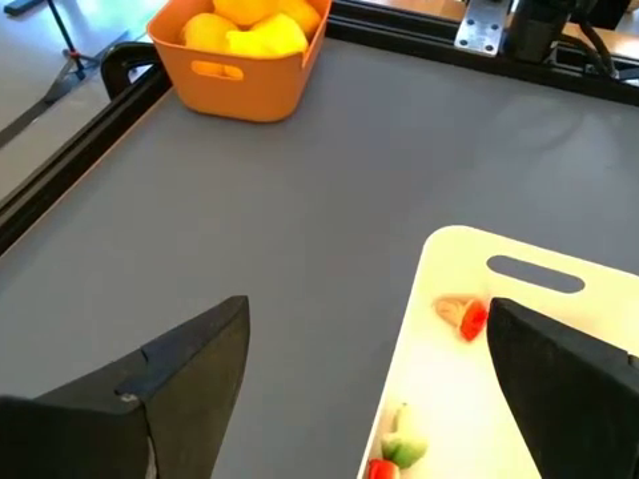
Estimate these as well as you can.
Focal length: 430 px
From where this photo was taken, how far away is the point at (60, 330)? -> 0.298 m.
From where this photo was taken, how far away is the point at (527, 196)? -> 0.387 m.
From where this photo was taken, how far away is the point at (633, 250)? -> 0.350 m.
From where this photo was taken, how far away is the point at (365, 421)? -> 0.264 m.
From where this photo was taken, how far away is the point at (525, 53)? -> 0.486 m.
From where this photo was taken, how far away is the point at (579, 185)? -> 0.398 m.
